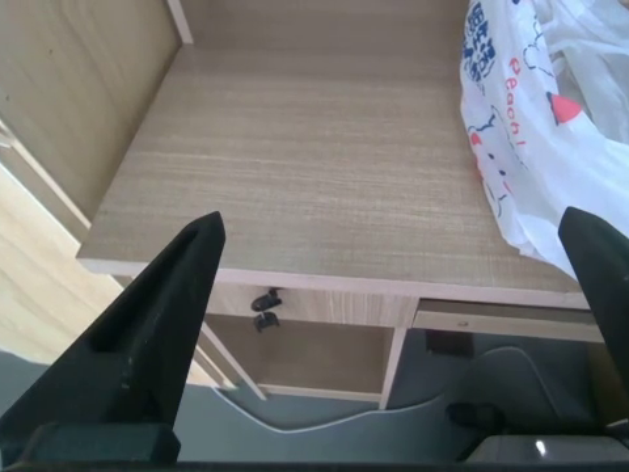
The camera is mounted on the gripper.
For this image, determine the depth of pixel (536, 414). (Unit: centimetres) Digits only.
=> 87.5
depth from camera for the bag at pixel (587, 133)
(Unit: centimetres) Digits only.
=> 26.8
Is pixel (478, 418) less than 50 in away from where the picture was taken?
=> Yes
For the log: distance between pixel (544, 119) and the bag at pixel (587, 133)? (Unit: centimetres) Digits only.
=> 3.7
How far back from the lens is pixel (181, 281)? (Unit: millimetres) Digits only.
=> 100
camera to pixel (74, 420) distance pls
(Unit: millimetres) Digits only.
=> 71
